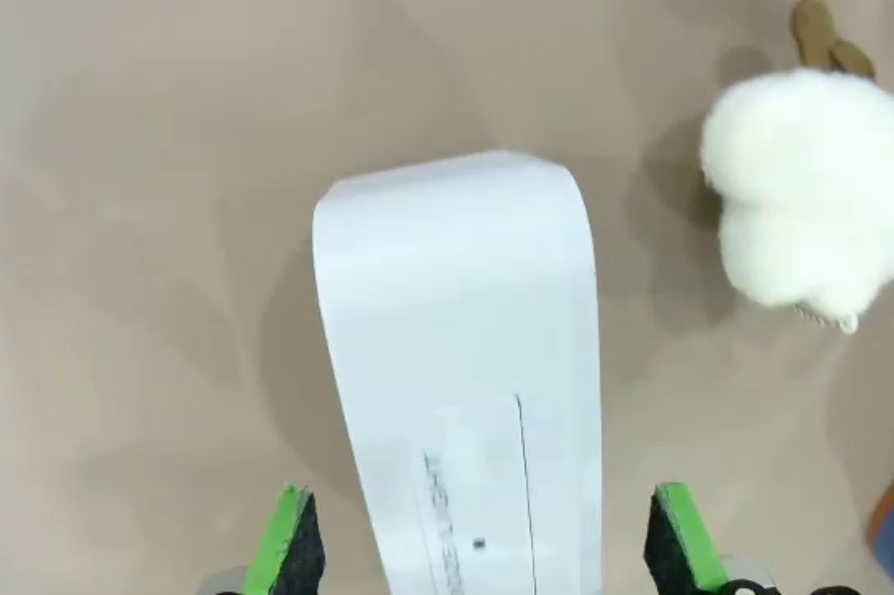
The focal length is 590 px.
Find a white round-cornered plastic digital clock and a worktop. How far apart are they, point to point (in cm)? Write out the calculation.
White round-cornered plastic digital clock: at (460, 411), depth ≈ 10.1 cm
Worktop: at (134, 263), depth ≈ 15.5 cm
Difference across the image ≈ 10.1 cm
Depth difference = 15.5 − 10.1 = 5.4 cm
Distance = √(difference across the image² + depth difference²) = √(10.1² + 5.4²) = 11.5 cm
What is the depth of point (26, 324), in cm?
15.5
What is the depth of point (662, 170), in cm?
16.5
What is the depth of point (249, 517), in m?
0.190
